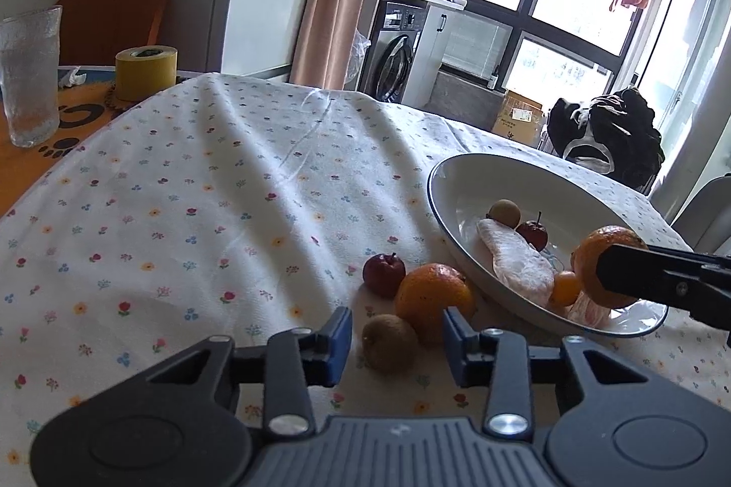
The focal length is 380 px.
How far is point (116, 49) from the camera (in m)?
0.659
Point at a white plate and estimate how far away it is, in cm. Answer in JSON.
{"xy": [465, 184], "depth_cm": 29.5}
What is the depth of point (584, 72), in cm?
234.6
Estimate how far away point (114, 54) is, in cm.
66.2
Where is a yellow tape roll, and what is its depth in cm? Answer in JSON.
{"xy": [144, 71], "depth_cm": 31.7}
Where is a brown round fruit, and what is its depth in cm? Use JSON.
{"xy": [387, 336], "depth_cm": 16.4}
